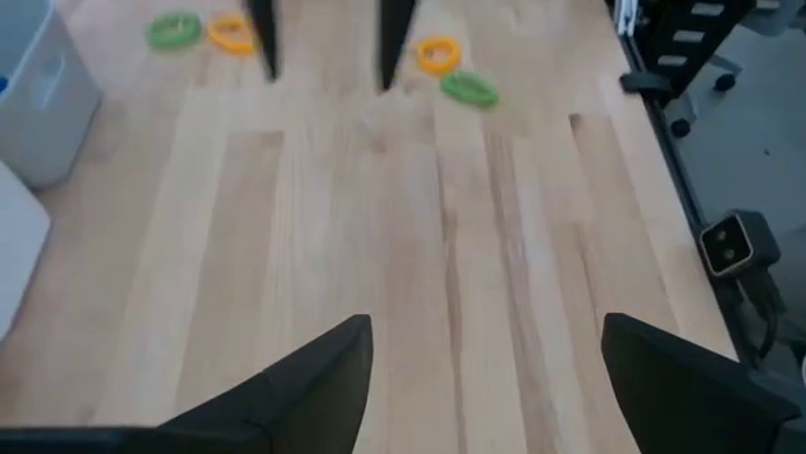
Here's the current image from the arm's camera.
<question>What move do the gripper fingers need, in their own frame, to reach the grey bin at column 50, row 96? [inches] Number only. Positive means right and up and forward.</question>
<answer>[-12.0, +2.0, +9.9]</answer>
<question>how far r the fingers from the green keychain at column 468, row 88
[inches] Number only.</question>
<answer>15.4</answer>
